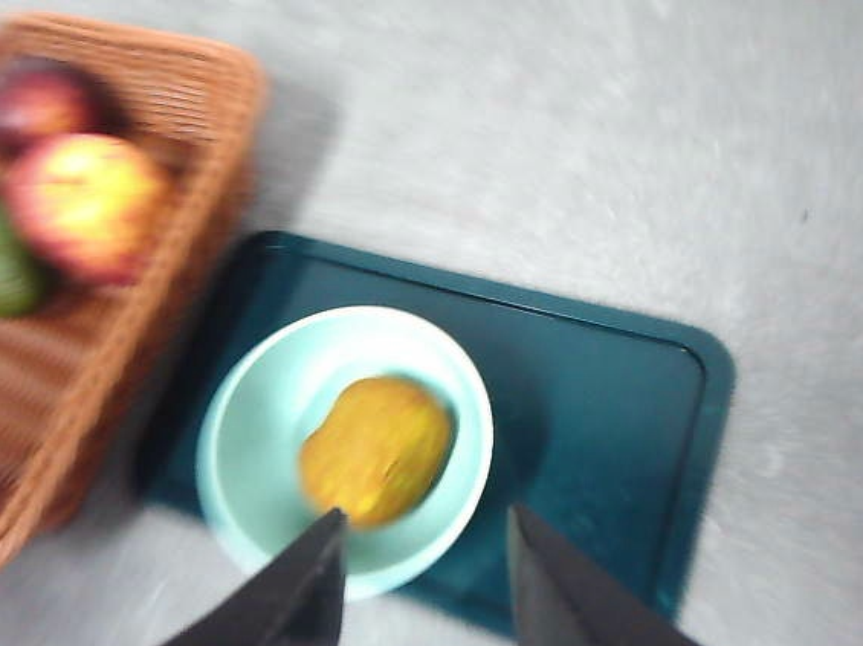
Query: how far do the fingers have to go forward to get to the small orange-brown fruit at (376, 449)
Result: About 147 mm, forward only.
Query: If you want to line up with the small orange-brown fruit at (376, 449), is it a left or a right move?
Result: Left!
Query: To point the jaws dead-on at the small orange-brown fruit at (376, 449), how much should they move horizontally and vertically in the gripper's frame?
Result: It's 20 mm to the left and 63 mm down.
